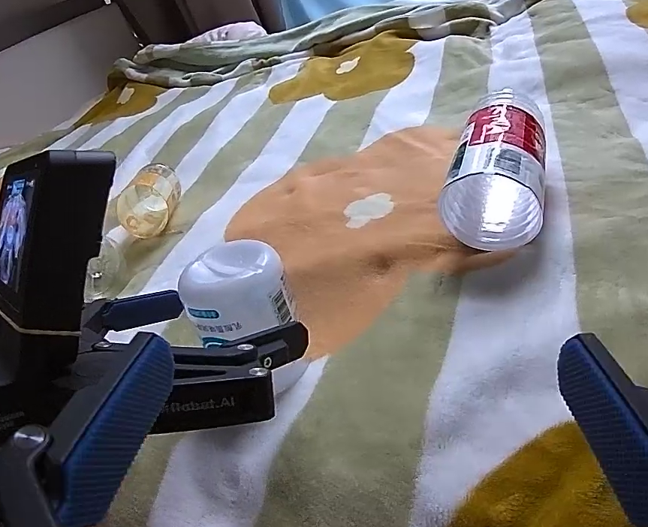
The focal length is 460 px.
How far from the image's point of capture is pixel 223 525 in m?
0.198

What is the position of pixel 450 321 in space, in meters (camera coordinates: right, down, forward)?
(0.069, 0.033, 0.247)

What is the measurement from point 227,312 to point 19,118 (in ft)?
3.532

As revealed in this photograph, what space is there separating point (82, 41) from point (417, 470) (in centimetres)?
133.8

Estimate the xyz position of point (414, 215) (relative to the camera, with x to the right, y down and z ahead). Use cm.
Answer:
(6.8, -3.6, 33.9)

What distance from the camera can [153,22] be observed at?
114.6 cm

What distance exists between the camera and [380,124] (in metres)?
0.493

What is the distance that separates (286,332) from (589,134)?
312mm

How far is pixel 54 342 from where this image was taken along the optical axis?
5.67 inches

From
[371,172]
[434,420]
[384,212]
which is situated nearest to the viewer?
[434,420]

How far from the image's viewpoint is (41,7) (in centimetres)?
101.9

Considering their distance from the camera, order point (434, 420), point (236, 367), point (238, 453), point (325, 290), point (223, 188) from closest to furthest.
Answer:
point (236, 367) < point (434, 420) < point (238, 453) < point (325, 290) < point (223, 188)

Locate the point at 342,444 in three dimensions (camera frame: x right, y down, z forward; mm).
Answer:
(8, 87, 209)

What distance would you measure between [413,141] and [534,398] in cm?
31.3

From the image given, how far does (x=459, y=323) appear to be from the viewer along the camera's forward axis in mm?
242

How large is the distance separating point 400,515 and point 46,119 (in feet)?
4.016

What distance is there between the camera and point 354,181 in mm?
415

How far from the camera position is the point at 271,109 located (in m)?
0.643

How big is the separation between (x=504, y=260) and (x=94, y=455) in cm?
24.7

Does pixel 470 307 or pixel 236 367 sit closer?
pixel 236 367

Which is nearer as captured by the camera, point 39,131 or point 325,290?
point 325,290

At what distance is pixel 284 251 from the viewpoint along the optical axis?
0.361 metres

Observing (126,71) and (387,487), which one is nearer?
(387,487)
